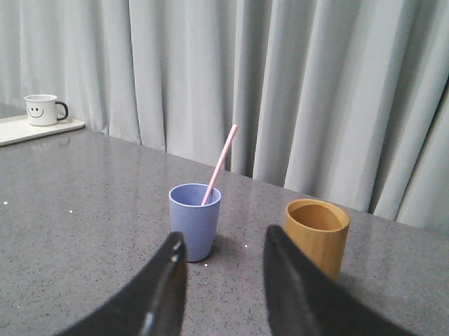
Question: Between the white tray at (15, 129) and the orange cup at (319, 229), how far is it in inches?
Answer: approximately 38.9 in

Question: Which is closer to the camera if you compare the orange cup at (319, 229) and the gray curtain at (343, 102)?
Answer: the orange cup

